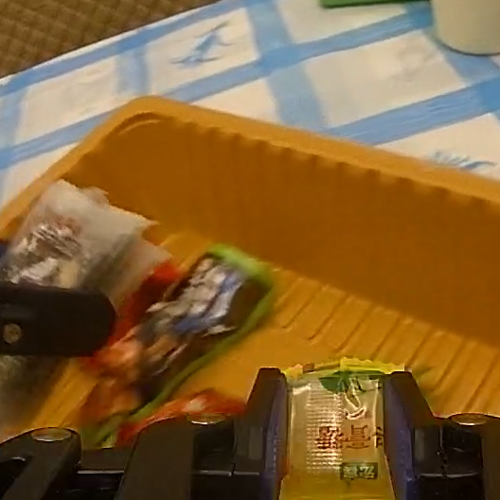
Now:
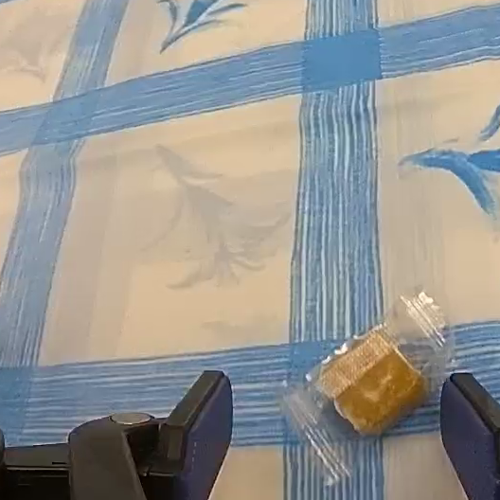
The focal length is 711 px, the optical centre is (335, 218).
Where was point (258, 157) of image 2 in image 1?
out of view
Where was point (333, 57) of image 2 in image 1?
out of view
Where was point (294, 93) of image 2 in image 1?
out of view
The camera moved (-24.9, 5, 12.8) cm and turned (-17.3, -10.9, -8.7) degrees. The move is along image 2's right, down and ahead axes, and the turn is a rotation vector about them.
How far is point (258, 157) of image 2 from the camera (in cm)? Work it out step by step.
Same point in image 1: out of view, so can't triangulate
Depth by eye ≈ 23.3 cm
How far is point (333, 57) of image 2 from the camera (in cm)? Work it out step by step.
Same point in image 1: out of view, so can't triangulate
Depth by eye ≈ 24.9 cm
